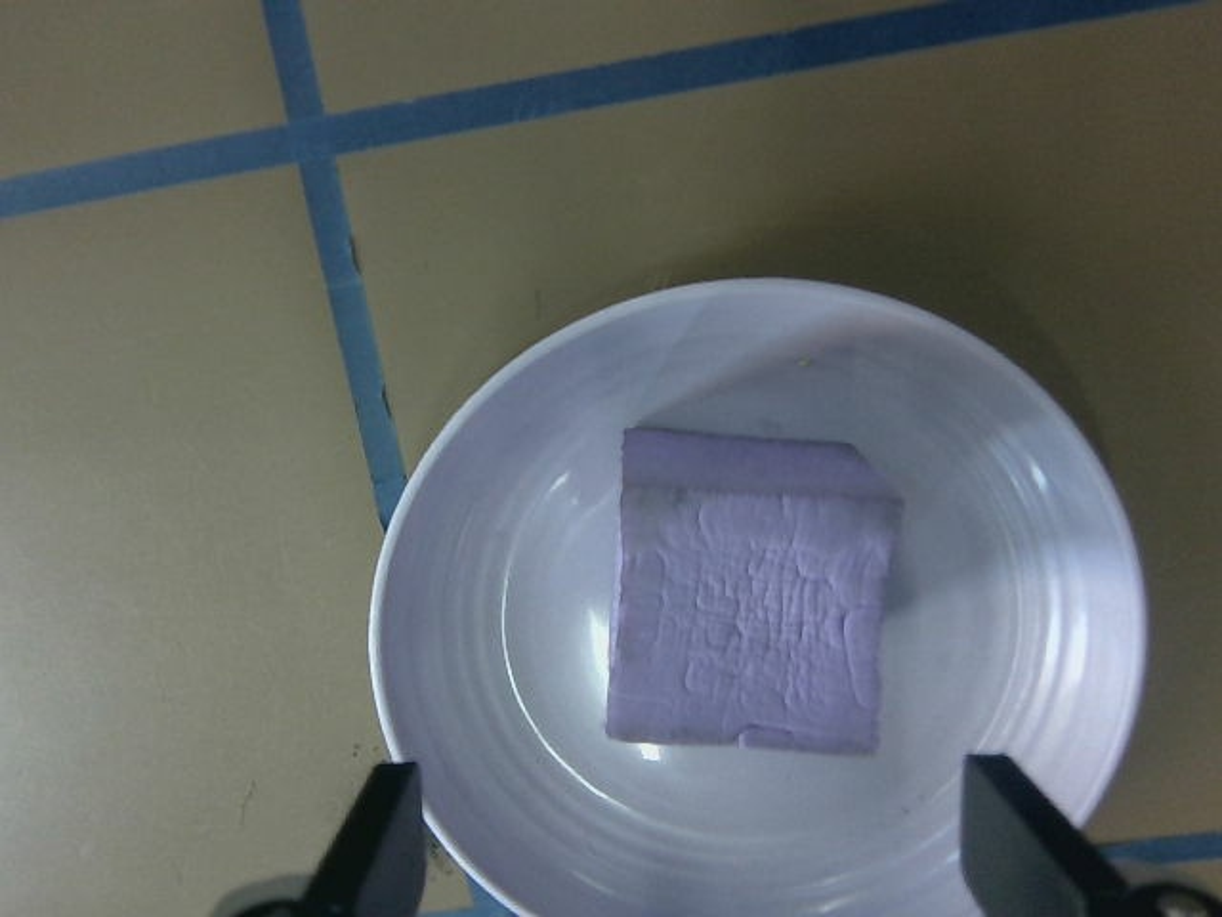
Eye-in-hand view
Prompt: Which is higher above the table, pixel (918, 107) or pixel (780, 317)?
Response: pixel (780, 317)

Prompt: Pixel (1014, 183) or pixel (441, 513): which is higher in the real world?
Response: pixel (441, 513)

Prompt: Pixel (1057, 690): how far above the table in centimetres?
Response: 1.5 centimeters

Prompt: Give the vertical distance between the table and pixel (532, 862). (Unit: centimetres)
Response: 2.9 centimeters

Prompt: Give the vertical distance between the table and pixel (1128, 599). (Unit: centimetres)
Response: 3.3 centimeters

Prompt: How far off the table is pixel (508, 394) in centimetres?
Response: 2.6 centimeters

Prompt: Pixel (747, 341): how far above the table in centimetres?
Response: 1.6 centimeters

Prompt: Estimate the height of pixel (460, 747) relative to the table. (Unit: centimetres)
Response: 2.6 centimeters

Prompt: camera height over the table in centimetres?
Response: 24.9 centimeters

